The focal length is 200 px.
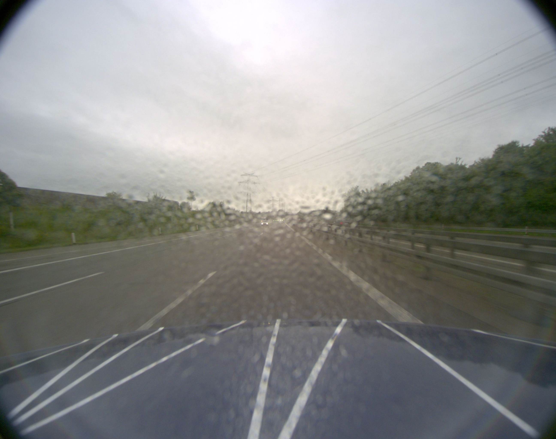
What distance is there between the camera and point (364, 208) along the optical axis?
65.2m

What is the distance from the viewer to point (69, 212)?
74.9ft

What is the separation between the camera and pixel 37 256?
1138 cm

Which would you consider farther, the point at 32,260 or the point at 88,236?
the point at 88,236

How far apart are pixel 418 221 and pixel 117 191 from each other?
7227cm

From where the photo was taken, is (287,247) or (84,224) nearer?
(287,247)

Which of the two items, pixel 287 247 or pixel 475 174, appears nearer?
pixel 287 247

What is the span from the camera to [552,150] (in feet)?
82.3

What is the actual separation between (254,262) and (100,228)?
25894 mm

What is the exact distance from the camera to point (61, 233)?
769 inches

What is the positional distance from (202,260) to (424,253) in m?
10.1

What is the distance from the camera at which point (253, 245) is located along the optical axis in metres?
12.6

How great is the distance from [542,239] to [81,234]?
151ft

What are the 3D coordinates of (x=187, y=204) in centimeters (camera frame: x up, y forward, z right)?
(509, 5812, -2726)

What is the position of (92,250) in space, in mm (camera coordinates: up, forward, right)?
(-1910, 12735, -12190)

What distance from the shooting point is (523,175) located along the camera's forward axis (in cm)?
2774

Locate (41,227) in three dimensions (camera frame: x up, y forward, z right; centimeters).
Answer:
(-55, 1868, -2278)

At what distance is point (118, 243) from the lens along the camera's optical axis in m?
17.0

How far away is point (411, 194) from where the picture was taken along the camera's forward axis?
50.2 meters

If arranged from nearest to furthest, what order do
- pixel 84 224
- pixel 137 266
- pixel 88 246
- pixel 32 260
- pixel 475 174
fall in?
pixel 137 266, pixel 32 260, pixel 88 246, pixel 84 224, pixel 475 174

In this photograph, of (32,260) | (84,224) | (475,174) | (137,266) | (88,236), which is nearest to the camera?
(137,266)

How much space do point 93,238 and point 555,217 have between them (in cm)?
5443

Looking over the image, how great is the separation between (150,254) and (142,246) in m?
4.65
